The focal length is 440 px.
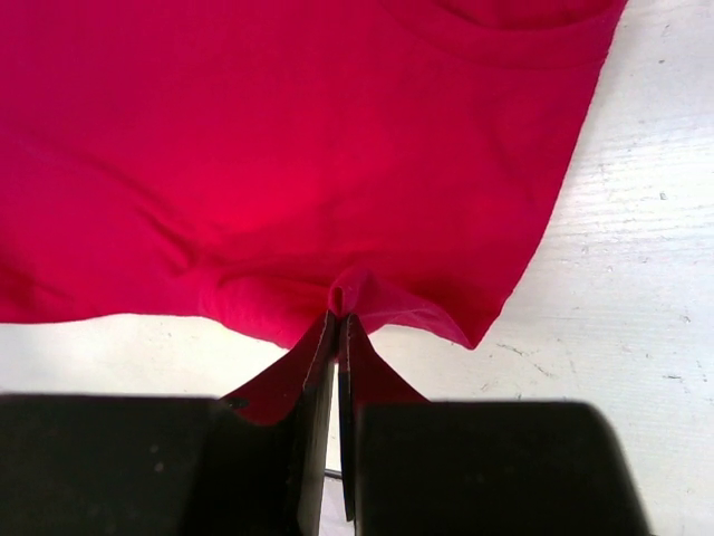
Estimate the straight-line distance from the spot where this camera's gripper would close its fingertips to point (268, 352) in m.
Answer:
0.21

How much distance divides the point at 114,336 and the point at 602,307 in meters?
0.41

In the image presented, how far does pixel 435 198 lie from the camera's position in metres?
0.23

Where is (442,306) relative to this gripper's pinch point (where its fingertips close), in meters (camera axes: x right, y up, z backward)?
(0.056, -0.002, -0.104)

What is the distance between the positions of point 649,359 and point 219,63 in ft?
0.95

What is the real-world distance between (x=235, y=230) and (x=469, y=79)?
17.6 cm

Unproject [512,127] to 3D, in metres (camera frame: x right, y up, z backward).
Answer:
(0.073, 0.069, -0.205)

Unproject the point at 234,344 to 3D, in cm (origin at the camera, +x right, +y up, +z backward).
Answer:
(-10.0, -5.7, -35.7)

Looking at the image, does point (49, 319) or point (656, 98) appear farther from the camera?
point (49, 319)

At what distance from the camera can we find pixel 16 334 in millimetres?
494

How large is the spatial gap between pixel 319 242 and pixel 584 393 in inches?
7.23

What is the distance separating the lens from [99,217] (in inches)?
13.61

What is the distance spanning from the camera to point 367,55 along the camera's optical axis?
8.46 inches

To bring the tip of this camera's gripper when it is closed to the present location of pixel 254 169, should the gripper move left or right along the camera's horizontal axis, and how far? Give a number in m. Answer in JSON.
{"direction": "left", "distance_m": 0.057}

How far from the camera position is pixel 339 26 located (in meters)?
0.21

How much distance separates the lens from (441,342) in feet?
0.92

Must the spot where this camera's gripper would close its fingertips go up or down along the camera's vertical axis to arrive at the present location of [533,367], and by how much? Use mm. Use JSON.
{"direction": "down", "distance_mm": 40}

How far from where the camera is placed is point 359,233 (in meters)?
0.26

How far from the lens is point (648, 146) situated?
19.1cm

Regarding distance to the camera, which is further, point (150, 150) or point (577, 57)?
point (150, 150)

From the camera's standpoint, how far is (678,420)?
0.24m

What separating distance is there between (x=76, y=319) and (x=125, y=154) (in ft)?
0.69

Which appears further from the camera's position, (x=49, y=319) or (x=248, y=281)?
(x=49, y=319)

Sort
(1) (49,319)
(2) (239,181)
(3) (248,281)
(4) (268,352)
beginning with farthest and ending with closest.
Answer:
1. (1) (49,319)
2. (4) (268,352)
3. (3) (248,281)
4. (2) (239,181)

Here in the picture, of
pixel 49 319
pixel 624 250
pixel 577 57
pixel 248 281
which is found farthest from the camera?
pixel 49 319

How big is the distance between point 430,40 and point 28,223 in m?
0.38

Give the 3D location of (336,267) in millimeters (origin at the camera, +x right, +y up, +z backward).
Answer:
(-13, 5, -275)
